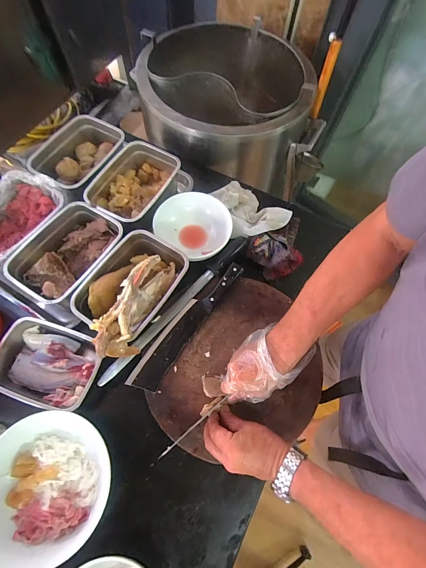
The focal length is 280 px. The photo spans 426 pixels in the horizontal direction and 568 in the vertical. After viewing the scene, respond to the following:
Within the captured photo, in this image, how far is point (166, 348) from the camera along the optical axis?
1.744 feet

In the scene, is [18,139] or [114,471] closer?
[114,471]

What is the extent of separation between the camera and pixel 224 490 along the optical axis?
0.476 metres

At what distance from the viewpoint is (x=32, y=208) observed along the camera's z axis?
2.066 ft

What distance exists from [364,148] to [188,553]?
5.881 ft

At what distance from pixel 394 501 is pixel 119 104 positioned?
2.088 meters

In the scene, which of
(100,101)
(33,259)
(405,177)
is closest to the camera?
(405,177)

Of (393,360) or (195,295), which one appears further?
(195,295)

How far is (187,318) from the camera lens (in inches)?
21.79

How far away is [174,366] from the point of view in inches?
20.54

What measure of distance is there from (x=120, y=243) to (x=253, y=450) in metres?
0.425

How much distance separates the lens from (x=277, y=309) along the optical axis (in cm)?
56.4

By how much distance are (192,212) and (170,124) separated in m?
0.254

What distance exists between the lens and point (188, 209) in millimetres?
643

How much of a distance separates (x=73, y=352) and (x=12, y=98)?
1.537m

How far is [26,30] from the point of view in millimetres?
1193

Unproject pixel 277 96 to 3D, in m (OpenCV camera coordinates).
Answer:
(0.222, -0.648, 0.973)

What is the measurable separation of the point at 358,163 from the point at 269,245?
1.292 metres

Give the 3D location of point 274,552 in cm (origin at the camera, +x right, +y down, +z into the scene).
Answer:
(20.8, 90.4, 94.8)

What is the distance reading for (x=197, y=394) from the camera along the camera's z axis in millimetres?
500

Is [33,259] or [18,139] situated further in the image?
[18,139]

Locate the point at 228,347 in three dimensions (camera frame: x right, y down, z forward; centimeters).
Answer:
(2.9, 12.2, 54.4)

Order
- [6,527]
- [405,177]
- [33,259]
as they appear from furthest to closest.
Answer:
1. [33,259]
2. [6,527]
3. [405,177]
